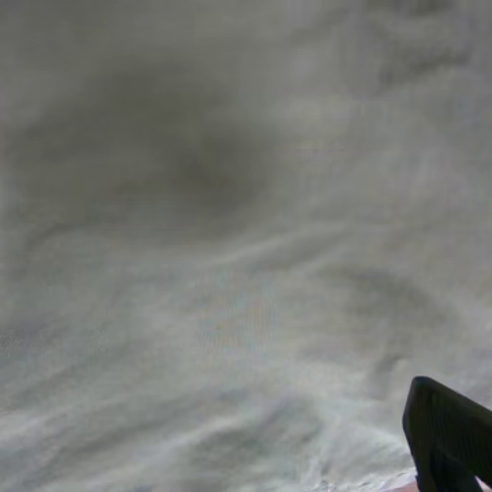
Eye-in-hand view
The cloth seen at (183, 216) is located 51mm from the end effector's fingertips.
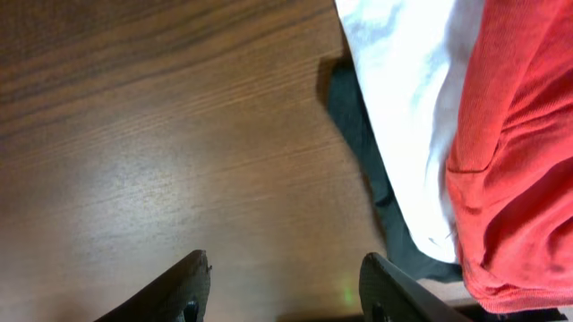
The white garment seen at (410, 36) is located 123mm from the end effector's fingertips.
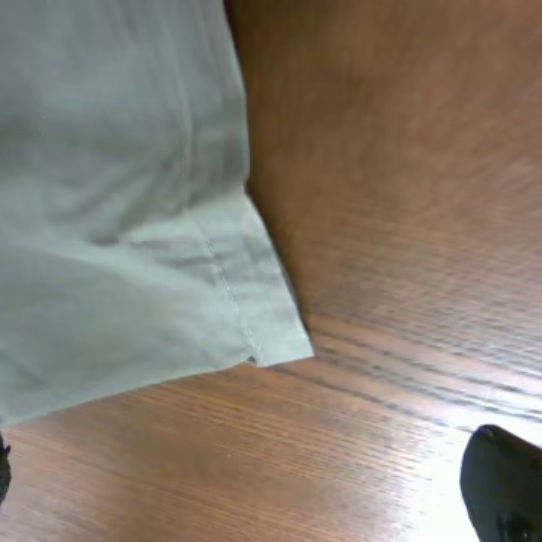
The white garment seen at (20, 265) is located 156mm from the end effector's fingertips.
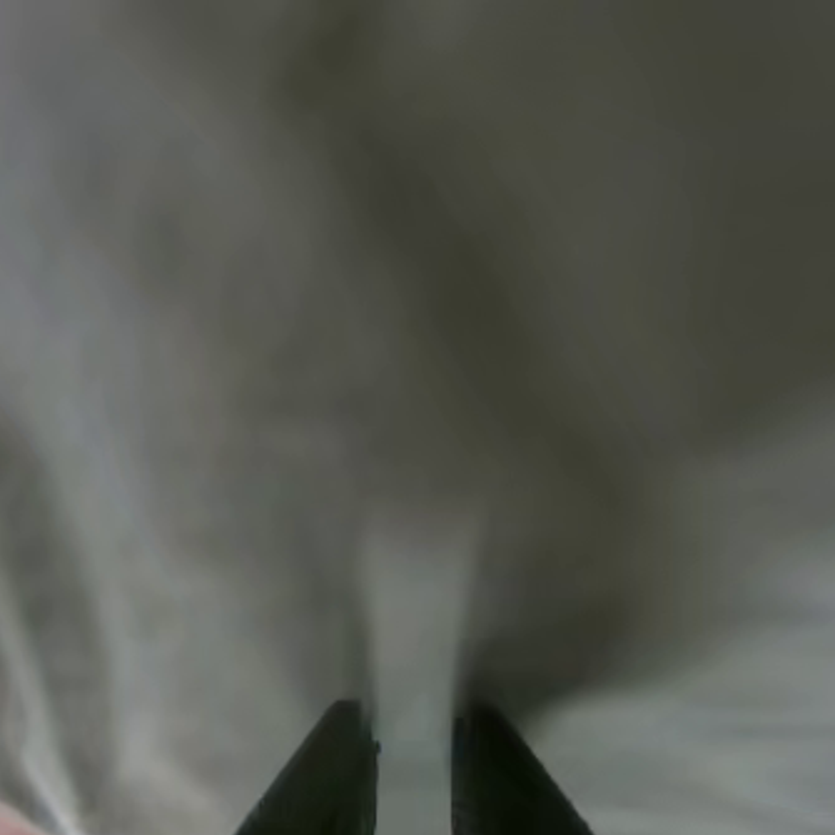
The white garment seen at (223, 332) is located 54mm from the end effector's fingertips.
